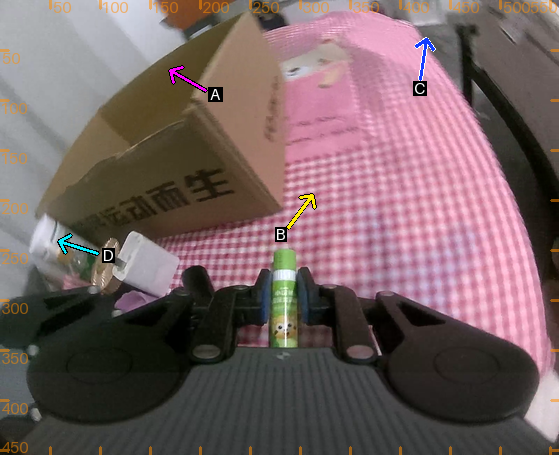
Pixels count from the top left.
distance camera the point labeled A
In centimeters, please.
30.0
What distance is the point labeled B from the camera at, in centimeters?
20.4
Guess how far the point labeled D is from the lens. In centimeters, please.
21.5
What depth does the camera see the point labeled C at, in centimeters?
101.9
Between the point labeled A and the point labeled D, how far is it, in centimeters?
26.5
